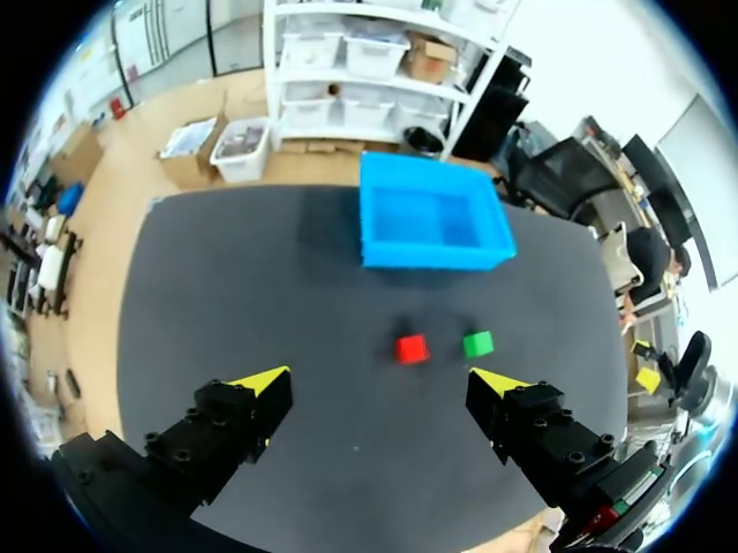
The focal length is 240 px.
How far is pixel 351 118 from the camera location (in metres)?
1.168

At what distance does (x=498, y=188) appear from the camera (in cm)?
160.4

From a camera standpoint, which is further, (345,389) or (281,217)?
(281,217)

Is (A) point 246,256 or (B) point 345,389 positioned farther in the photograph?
(A) point 246,256

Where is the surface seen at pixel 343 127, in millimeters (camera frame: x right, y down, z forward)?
(-220, -934, 1244)

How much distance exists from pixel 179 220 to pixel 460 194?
509 millimetres

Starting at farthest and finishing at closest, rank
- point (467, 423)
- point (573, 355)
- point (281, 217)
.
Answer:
point (573, 355), point (281, 217), point (467, 423)

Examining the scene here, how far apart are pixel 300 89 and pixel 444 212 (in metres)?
1.296

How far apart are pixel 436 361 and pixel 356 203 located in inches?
10.71

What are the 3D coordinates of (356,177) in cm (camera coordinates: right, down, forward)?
(-13.4, -61.6, 134.5)

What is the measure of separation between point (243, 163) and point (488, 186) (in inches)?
49.34

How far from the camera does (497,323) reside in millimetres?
358

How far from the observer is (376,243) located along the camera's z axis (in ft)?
0.916

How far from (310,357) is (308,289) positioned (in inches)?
3.50

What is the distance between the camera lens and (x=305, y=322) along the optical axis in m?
0.296

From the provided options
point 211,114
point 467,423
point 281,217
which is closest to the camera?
point 467,423

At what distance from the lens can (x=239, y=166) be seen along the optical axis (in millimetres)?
1074

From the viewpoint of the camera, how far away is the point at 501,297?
0.376 metres

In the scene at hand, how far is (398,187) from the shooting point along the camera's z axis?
40.1 centimetres

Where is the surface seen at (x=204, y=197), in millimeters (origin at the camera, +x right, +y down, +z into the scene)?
(-298, -144, 318)

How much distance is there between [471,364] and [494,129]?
168.4 cm

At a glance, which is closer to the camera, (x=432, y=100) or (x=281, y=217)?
(x=281, y=217)

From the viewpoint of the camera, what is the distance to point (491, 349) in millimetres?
308
